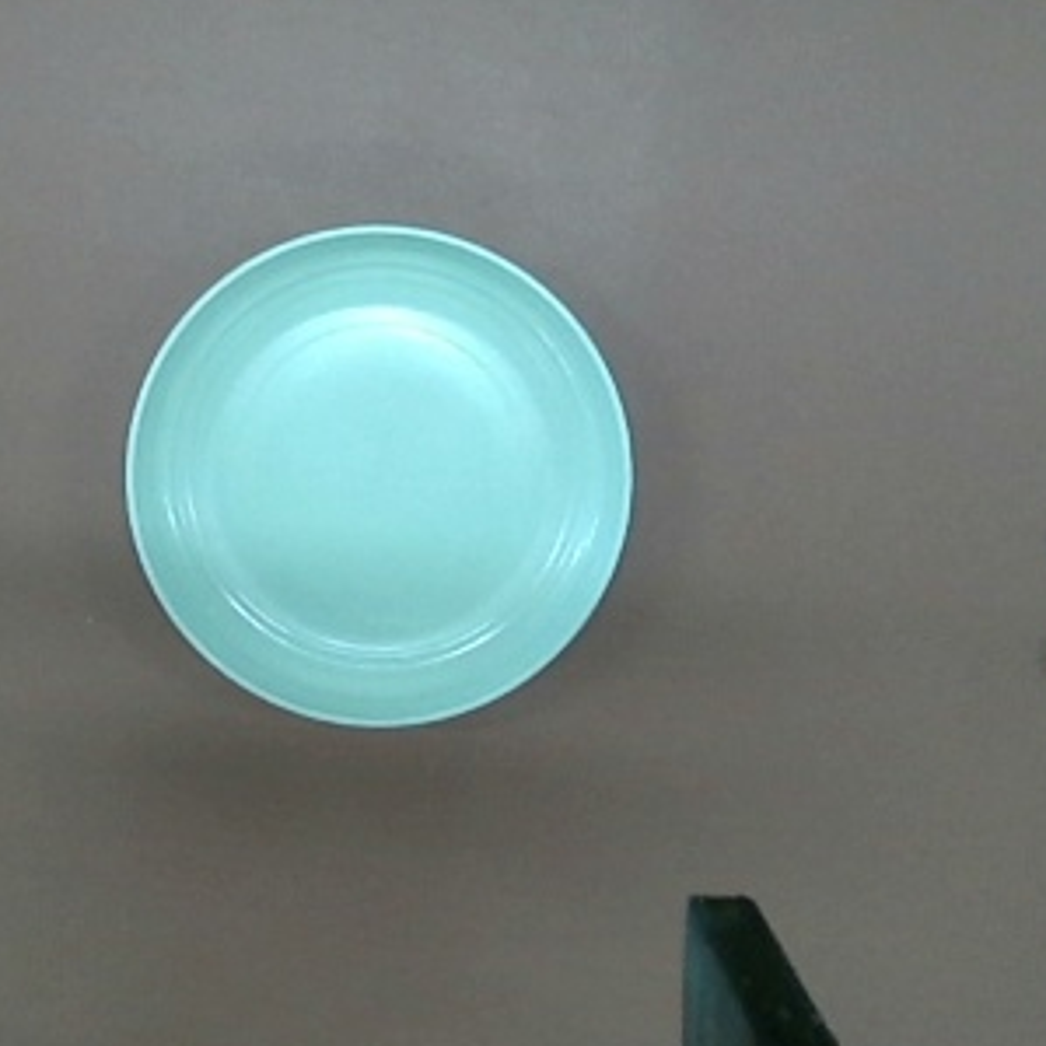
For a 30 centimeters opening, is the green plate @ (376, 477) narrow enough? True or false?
true
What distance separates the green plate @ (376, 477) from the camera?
The distance between the lens and the green plate @ (376, 477) is 55.0 centimeters.
